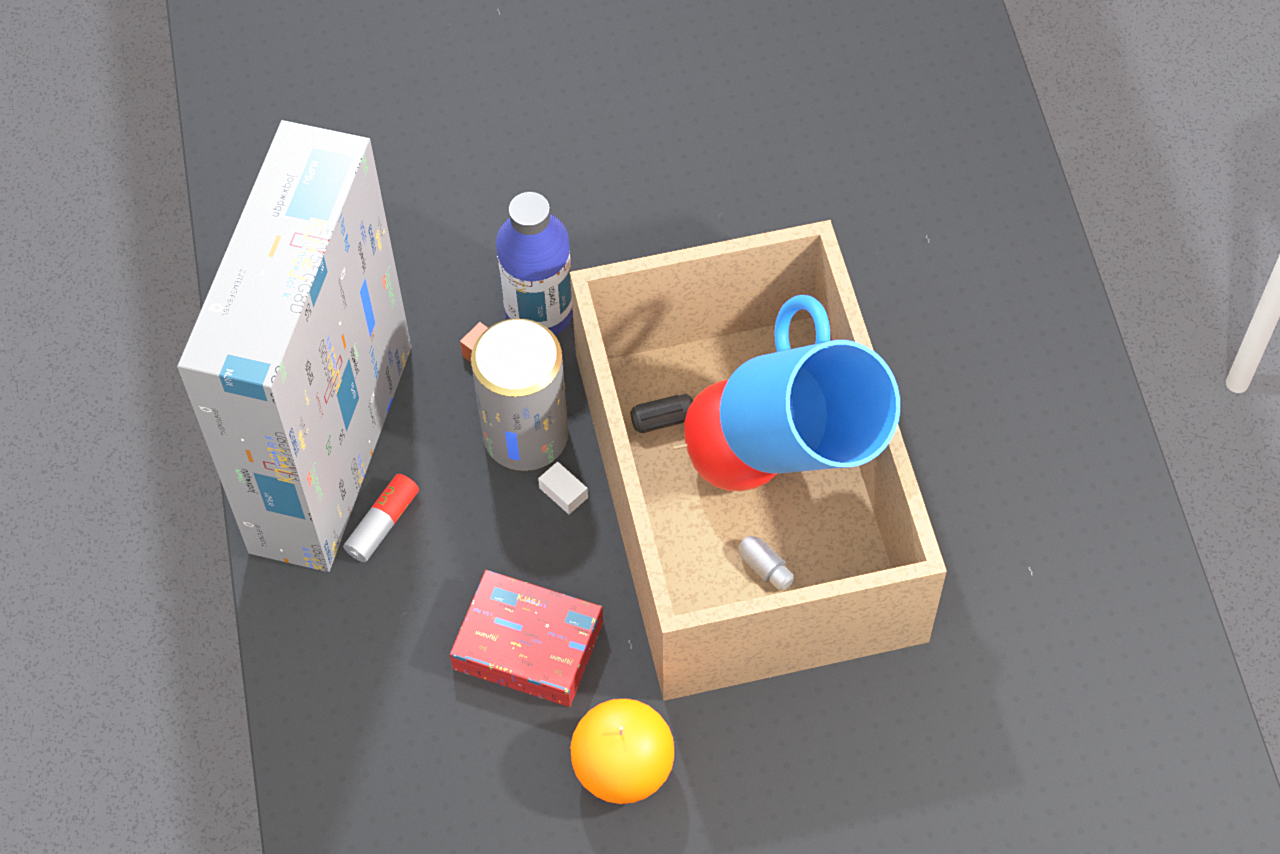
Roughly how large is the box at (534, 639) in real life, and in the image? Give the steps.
True size ≈ 9.5 cm
Edges: (465, 617), (589, 657)
Size in pixels = sqrt((589 - 465)^2 + (657 - 617)^2) = 130 px
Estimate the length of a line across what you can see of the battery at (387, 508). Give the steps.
True size ≈ 7.4 cm
Edges: (352, 556), (410, 479)
Size in pixels = sqrt((410 - 352)^2 + (556 - 479)^2) = 96 px
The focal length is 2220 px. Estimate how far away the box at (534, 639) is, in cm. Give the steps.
Distance = focal length * true size / size in pixels = 2220 * 9.5 / 130 = 162.2 cm
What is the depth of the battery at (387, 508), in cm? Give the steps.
Distance = focal length * true size / size in pixels = 2220 * 7.4 / 96 = 171.1 cm
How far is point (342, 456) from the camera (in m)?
1.625
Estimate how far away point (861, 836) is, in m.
1.554
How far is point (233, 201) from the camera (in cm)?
182.7
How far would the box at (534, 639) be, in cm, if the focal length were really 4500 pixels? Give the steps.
Distance = focal length * true size / size in pixels = 4500 * 9.5 / 130 = 328.8 cm
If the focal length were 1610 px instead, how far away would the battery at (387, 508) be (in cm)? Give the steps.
Distance = focal length * true size / size in pixels = 1610 * 7.4 / 96 = 124.1 cm
